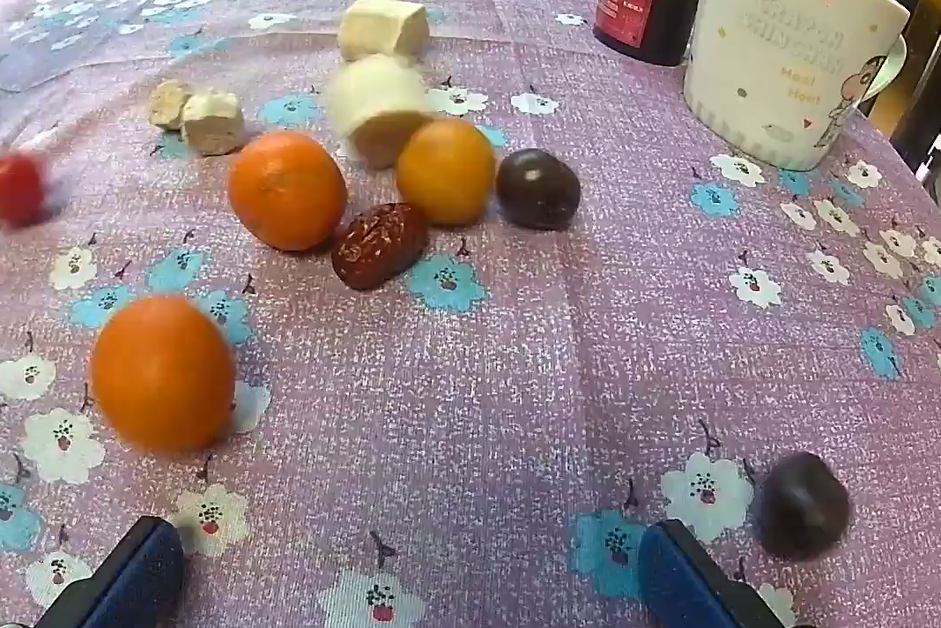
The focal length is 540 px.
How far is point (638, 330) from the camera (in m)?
0.143
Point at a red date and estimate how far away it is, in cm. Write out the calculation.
Pixel: (379, 244)
Edge pixels: (335, 271), (424, 218)
Size in pixels = sqrt((424 - 335)^2 + (271 - 218)^2) = 104 px
Real size ≈ 3.0 cm
Distance from the camera = focal length * real size / size in pixels = 540 * 3.0 / 104 = 15.6 cm
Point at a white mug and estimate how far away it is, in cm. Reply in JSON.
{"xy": [785, 41], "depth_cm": 14.8}
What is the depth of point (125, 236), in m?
0.164
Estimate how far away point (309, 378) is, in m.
0.135
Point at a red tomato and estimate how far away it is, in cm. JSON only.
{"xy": [14, 187], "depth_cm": 15.0}
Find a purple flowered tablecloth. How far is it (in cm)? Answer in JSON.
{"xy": [499, 352], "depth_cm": 13.9}
